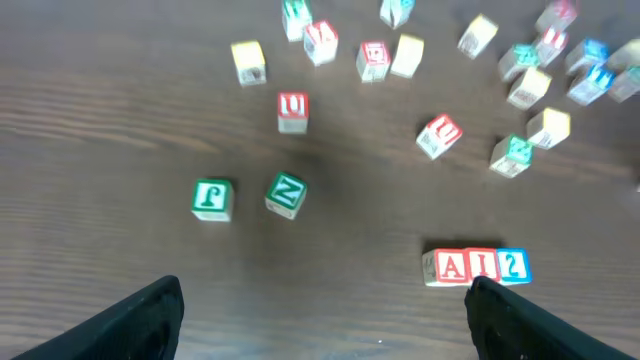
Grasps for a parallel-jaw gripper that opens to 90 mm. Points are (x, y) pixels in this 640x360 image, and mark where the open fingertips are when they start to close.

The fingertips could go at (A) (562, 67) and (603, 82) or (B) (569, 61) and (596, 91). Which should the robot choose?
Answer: A

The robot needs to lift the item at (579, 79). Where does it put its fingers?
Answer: [[556, 76], [612, 95]]

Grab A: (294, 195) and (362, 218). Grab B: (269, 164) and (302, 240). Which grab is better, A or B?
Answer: B

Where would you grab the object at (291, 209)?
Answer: [[262, 188], [310, 211]]

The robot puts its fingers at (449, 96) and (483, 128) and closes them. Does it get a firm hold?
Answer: No

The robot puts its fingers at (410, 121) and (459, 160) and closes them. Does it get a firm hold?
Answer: Yes

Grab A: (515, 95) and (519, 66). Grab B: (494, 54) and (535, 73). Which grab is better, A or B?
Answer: B

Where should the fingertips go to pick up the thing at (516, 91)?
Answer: [[505, 82], [542, 101]]

